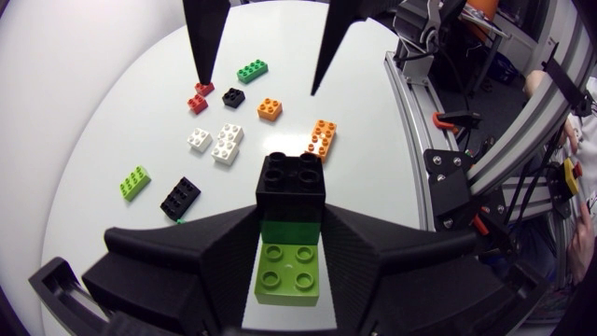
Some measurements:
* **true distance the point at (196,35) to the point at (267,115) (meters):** 0.24
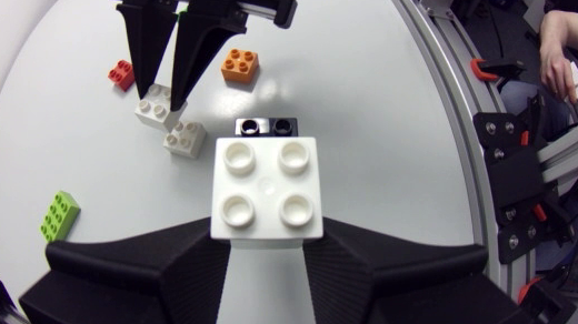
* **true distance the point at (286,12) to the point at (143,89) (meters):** 0.12
